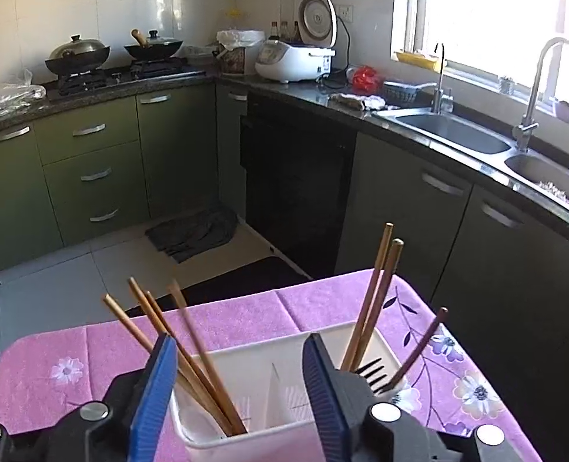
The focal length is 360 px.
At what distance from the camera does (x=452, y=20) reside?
50.33 inches

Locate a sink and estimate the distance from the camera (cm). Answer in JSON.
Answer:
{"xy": [505, 152], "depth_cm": 93.9}

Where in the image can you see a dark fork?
(370, 370)

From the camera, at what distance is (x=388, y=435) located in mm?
68

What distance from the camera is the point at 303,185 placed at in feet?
4.367

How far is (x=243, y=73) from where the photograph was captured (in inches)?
62.10

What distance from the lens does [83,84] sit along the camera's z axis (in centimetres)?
141.0

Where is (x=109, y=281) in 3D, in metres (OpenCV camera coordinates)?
(-0.799, 0.226, 1.506)

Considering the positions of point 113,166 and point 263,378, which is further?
point 113,166

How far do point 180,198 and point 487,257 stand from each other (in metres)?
1.500

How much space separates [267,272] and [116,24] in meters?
1.595

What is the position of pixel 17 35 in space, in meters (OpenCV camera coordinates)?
(-1.327, -1.067, 1.291)

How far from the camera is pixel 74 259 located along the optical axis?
1.603 metres

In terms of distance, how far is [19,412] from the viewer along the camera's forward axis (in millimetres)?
284

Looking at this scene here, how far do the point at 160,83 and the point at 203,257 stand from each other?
85.2cm

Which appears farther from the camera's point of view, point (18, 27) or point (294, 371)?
point (18, 27)

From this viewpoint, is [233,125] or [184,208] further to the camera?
[184,208]

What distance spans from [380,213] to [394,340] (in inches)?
27.47

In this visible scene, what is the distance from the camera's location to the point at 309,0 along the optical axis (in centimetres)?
141.1
